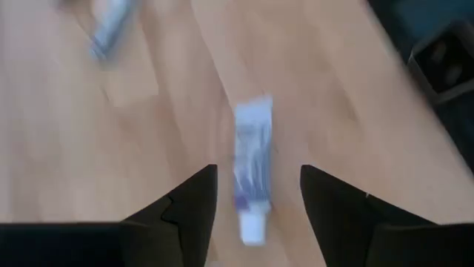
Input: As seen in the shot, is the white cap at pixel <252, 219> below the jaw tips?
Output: yes
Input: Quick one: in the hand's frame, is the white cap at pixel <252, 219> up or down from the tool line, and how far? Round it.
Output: down 5 cm
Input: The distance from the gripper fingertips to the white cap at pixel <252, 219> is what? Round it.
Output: 6 cm
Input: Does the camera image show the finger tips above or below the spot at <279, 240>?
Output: above
